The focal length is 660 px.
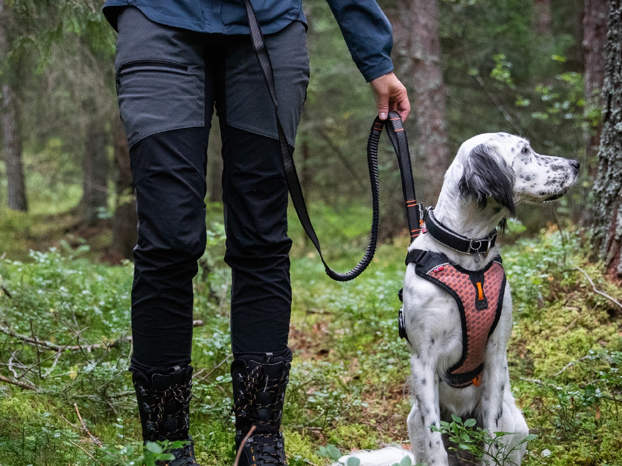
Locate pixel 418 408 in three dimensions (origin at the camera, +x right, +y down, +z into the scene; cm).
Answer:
(41, 68, 258)

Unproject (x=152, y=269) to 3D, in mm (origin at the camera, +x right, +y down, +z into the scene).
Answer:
(-529, 122, 2159)

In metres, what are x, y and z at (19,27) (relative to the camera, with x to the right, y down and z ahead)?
(-2.29, -1.62, 5.05)

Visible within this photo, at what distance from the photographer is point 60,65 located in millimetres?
6828

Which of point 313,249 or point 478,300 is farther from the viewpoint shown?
point 313,249

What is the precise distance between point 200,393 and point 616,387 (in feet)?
6.59

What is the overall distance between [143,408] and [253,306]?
52 cm

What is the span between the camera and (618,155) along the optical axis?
4105mm

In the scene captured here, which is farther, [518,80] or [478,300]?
[518,80]

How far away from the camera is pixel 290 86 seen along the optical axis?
2.33m

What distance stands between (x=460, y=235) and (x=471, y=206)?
0.12m

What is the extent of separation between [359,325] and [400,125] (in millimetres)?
2304

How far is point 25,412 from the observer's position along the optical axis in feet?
8.81

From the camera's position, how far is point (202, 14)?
220cm

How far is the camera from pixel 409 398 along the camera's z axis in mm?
3540

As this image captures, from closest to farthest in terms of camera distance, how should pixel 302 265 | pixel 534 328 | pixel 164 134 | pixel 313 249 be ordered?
1. pixel 164 134
2. pixel 534 328
3. pixel 302 265
4. pixel 313 249

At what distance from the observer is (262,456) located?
2.29m

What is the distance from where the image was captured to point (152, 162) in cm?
213

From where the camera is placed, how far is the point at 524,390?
3467mm

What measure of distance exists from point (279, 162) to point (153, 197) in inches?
18.7

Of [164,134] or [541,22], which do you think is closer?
[164,134]

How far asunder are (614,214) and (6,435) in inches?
139

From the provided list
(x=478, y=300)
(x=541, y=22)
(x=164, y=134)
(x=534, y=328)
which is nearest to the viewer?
(x=164, y=134)
